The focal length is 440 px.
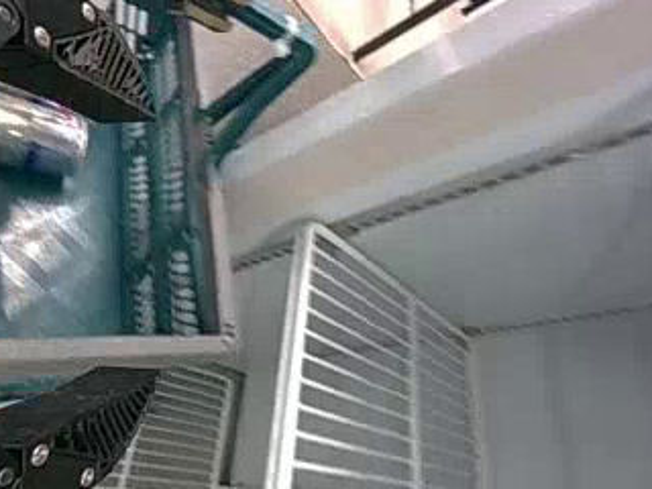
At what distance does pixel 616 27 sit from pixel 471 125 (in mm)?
82

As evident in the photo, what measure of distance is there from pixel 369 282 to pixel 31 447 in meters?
0.32

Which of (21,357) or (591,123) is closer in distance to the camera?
(21,357)

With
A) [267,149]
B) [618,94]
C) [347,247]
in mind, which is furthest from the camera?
[347,247]

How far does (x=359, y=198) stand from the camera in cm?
33.2

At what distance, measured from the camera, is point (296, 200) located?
0.34 metres

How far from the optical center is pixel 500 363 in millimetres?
548

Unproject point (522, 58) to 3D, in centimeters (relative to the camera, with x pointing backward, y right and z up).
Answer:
(-22.6, 10.0, 9.5)

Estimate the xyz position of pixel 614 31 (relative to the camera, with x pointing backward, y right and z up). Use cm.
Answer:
(-21.0, 13.6, 10.1)

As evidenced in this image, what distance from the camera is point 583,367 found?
49.8 cm

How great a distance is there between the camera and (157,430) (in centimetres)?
68.0

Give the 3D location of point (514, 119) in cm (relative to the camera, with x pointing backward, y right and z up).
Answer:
(-25.8, 10.9, 7.3)

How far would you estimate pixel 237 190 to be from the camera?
339mm

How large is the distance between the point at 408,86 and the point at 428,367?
353 millimetres

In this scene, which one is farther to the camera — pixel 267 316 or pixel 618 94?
pixel 267 316

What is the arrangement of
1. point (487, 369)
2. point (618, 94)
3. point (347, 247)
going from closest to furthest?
point (618, 94) < point (347, 247) < point (487, 369)

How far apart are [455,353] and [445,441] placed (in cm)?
10.1

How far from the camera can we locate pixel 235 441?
30.79 inches

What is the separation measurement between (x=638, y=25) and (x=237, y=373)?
77.4cm

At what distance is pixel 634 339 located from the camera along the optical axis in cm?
48.1

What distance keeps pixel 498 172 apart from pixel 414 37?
103.5cm

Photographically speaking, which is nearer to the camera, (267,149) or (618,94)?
(618,94)

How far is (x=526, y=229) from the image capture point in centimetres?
35.2
